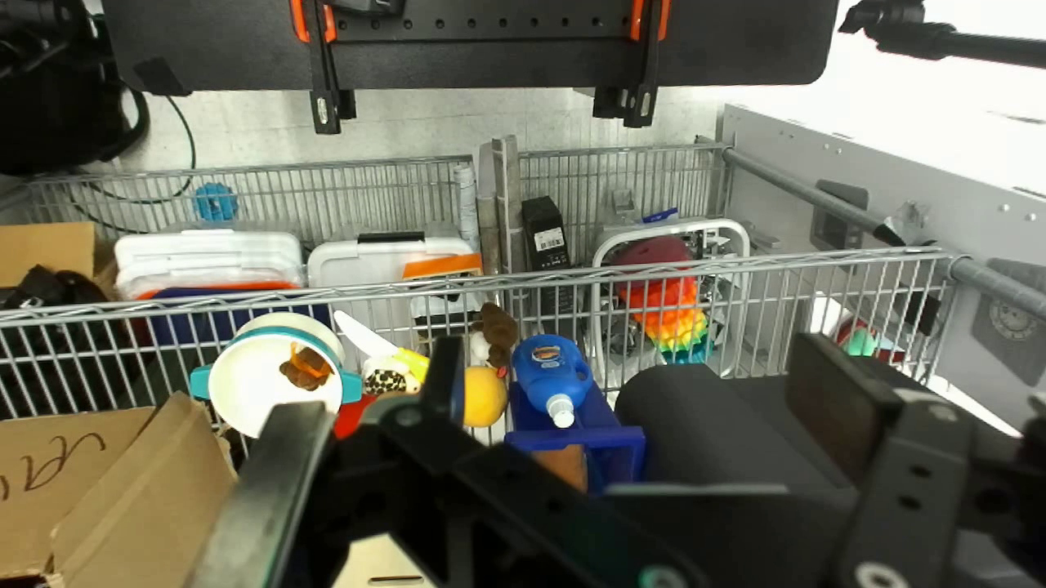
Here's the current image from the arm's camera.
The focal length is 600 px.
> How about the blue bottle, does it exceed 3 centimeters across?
yep
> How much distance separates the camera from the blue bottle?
about 59.6 centimeters
